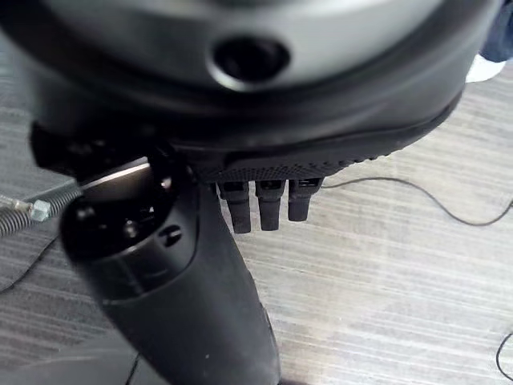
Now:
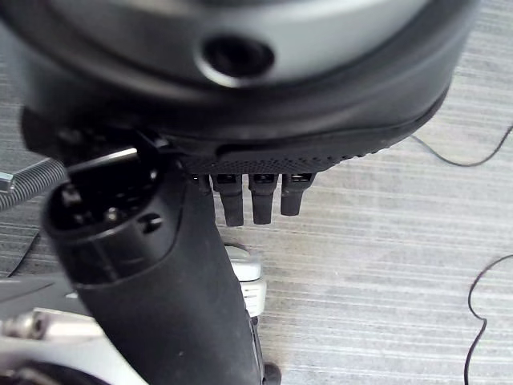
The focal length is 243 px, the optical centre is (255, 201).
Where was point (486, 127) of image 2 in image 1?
[496, 190]
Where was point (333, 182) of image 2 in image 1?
[343, 226]
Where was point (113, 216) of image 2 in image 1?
on the gripper
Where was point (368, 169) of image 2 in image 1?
[379, 217]
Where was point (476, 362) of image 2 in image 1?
out of view
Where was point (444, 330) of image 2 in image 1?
out of view
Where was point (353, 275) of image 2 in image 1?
[357, 323]
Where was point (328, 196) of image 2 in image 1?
[338, 239]
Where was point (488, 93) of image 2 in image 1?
[498, 157]
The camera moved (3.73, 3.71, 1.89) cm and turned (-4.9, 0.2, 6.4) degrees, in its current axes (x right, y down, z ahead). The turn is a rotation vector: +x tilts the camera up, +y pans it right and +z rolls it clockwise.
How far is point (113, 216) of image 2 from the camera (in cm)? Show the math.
In image 1: it moves with the camera, so can't triangulate
Depth ≈ 4.6 cm
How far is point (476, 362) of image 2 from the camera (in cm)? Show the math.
In image 1: out of view, so can't triangulate
Depth ≈ 67.2 cm
